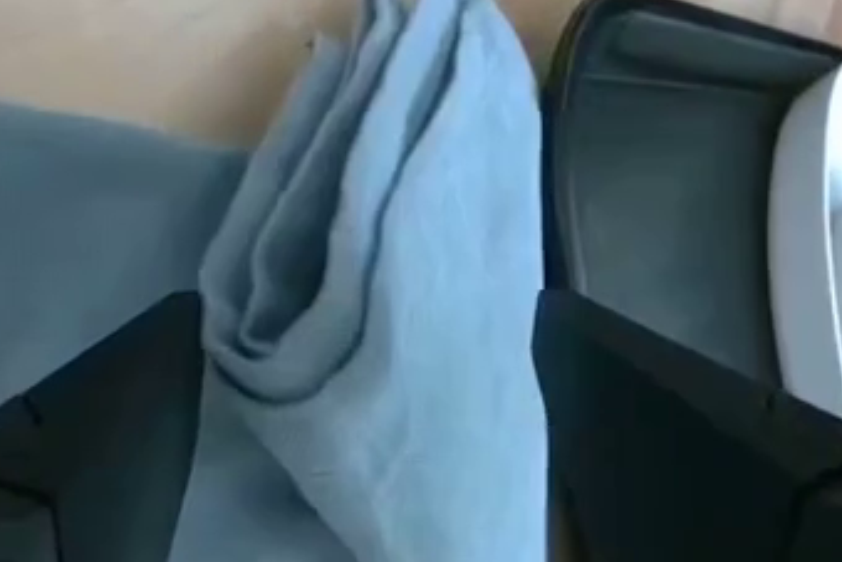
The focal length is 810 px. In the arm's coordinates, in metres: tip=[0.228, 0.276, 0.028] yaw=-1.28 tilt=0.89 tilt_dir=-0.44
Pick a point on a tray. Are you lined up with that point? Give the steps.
Tray: pixel (652, 164)
Going straight down, the gripper lands at: (369, 335)
Offset right in the image ≈ 0.174 m
Offset up in the image ≈ 0.069 m
Image right, in the arm's axes = (cos(yaw), sin(yaw)) = (cos(-1.28), sin(-1.28)) = (0.287, -0.958)
Image up, in the arm's axes = (-sin(yaw), cos(yaw)) = (0.958, 0.287)
Move = offset right * image right + offset up * image up = 0.174 * (0.287, -0.958) + 0.069 * (0.958, 0.287) = (0.116, -0.147) m
New position = tip + move = (0.228, 0.276) + (0.116, -0.147) = (0.344, 0.129) m
Distance to move = sqrt(0.116^2 + (-0.147)^2) = 0.187 m
Lined up (within 0.02 m)? 0.187 >= 0.02, so no
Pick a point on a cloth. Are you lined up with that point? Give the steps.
Cloth: pixel (342, 276)
Going straight down, the gripper lands at: (369, 335)
Offset right in the image ≈ -0.004 m
Offset up in the image ≈ 0.008 m
Image right, in the arm's axes = (cos(yaw), sin(yaw)) = (cos(-1.28), sin(-1.28)) = (0.287, -0.958)
Image up, in the arm's axes = (-sin(yaw), cos(yaw)) = (0.958, 0.287)
Move = offset right * image right + offset up * image up = -0.004 * (0.287, -0.958) + 0.008 * (0.958, 0.287) = (0.007, 0.006) m
New position = tip + move = (0.228, 0.276) + (0.007, 0.006) = (0.235, 0.282) m
Distance to move = sqrt(0.007^2 + 0.006^2) = 0.009 m
Lined up (within 0.02 m)? 0.009 < 0.02, so yes
